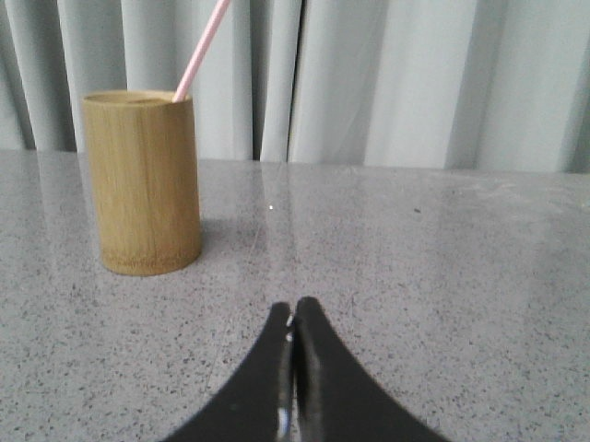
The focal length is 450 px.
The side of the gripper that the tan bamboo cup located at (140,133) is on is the left.
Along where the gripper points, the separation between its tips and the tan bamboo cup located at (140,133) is 20.8 cm.
